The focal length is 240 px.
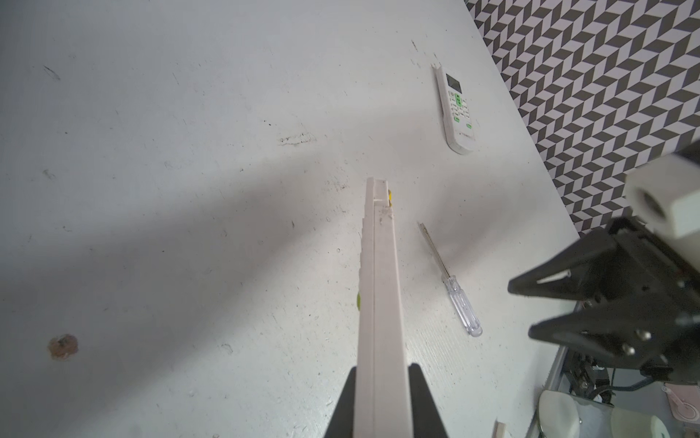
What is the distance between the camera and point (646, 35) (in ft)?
1.542

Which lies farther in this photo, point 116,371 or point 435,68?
point 435,68

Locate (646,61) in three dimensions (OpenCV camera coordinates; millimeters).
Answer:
(530, -328, 481)

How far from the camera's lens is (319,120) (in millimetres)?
272

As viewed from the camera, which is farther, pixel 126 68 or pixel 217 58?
pixel 217 58

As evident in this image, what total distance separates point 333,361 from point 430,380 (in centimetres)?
11.1

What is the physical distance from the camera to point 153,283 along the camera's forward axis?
16.0 cm

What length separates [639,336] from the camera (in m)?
0.155

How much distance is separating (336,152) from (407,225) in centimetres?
11.5

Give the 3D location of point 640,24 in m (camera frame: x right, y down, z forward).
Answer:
(0.506, -0.386, 0.471)

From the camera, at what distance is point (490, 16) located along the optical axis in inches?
24.67

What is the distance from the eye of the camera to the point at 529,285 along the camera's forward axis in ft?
0.684

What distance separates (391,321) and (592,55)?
75.6 centimetres

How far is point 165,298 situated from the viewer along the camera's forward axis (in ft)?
0.528

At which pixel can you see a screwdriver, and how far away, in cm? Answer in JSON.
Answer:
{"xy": [454, 292], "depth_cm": 30.3}

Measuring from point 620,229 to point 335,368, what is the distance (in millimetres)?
253

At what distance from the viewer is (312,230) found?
23.1 centimetres

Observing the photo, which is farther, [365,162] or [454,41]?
[454,41]
